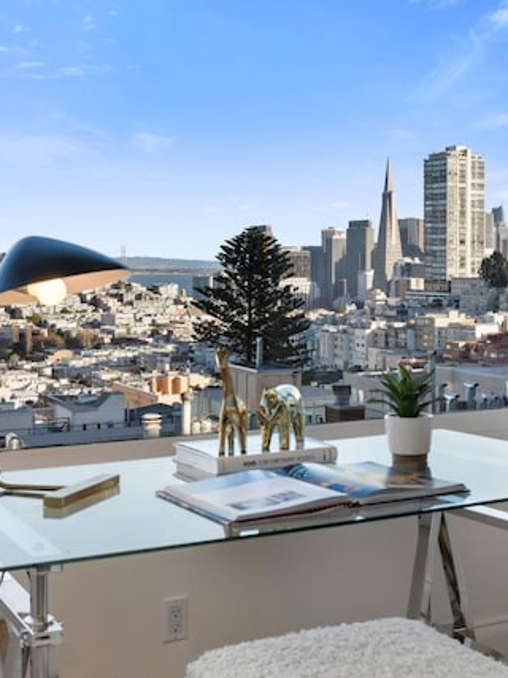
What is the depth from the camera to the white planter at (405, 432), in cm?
225.0
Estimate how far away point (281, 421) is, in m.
2.154
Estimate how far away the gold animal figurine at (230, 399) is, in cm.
207.8
